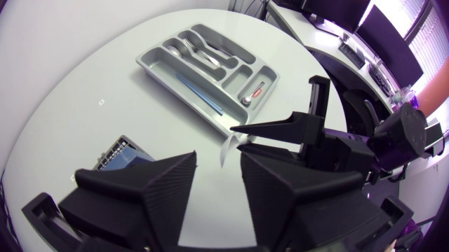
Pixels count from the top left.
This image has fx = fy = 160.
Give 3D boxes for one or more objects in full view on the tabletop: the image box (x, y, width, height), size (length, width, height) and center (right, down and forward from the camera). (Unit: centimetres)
1. gray cutlery tray: [136, 24, 143, 112]; [36.4, 29.4, 5.7]; [-3.8, -17.0, 44.0] cm

